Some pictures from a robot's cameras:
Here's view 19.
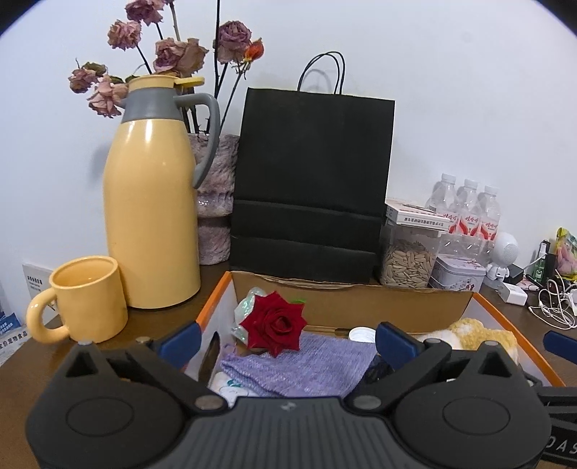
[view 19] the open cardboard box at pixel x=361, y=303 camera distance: 310 mm
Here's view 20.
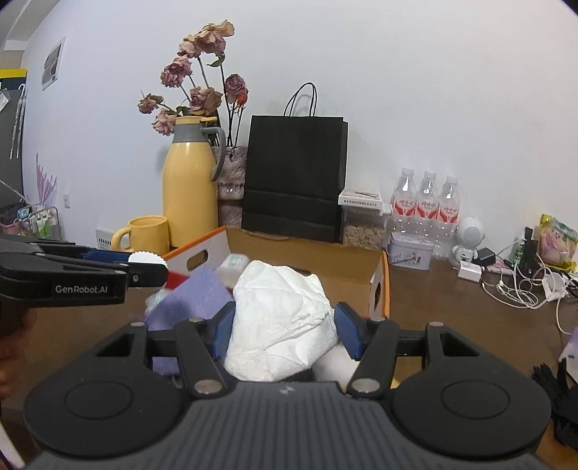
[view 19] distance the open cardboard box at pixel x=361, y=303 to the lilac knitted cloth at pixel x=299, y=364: 131 mm
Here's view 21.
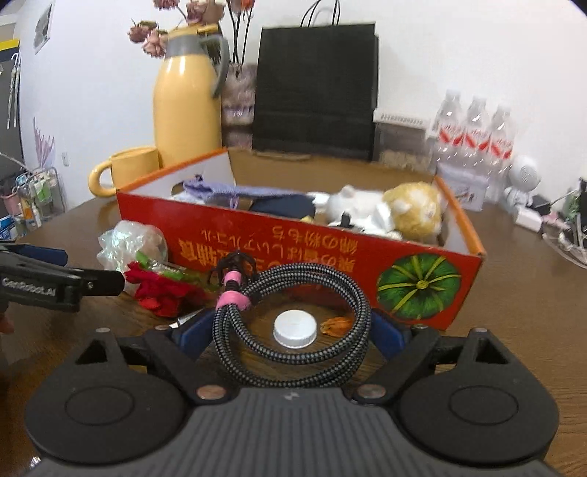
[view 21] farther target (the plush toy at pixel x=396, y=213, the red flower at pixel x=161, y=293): the plush toy
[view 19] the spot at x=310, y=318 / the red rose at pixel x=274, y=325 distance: 98 mm
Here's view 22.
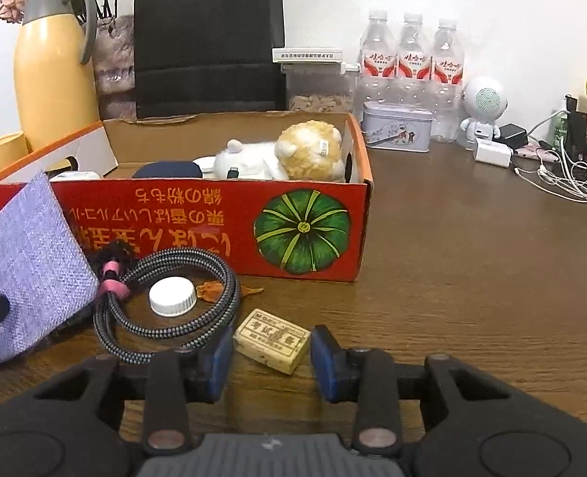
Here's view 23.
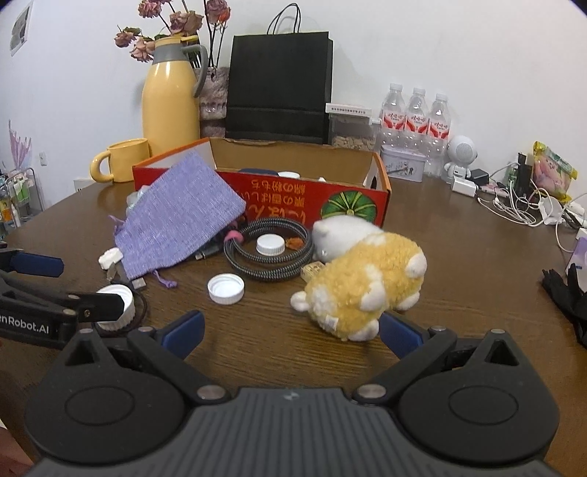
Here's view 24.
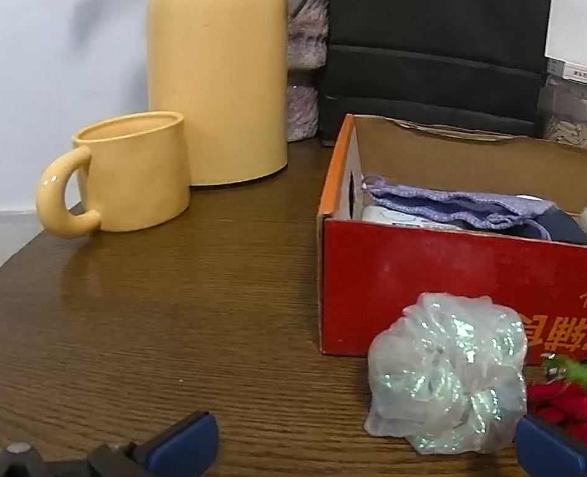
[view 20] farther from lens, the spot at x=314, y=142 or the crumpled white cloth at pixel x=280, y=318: the spot at x=314, y=142
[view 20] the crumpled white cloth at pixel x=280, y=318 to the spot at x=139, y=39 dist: 1301 mm
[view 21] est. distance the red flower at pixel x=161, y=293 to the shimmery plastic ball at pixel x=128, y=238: 61 mm
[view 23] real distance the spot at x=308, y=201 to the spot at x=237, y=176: 82 mm
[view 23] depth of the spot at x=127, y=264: 238 mm
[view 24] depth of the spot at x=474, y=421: 138 mm
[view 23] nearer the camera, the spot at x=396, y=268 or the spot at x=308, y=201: the spot at x=396, y=268
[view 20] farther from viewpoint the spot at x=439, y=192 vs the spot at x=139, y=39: the spot at x=139, y=39
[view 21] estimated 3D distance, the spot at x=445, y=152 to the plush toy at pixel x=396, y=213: 372 mm
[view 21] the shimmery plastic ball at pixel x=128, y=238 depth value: 193 mm
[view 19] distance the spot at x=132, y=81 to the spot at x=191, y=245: 249 mm
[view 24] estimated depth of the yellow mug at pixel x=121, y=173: 327 mm
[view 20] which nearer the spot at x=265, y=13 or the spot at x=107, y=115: the spot at x=265, y=13
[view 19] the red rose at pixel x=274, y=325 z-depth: 231 mm
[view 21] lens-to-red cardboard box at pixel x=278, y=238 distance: 191 mm
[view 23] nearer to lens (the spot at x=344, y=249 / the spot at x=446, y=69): the spot at x=344, y=249
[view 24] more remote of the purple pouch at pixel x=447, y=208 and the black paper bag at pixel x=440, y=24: the black paper bag
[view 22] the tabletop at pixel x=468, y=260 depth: 265 mm
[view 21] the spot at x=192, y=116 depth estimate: 437 mm
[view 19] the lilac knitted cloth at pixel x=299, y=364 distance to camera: 211 mm
